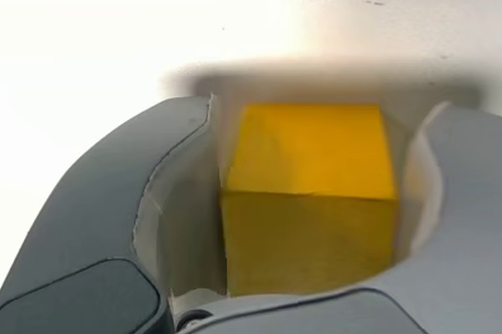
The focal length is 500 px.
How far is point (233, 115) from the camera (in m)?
0.149
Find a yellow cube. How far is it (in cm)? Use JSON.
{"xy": [308, 194], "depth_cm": 11.1}
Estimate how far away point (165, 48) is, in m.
0.141
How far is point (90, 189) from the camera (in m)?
0.090
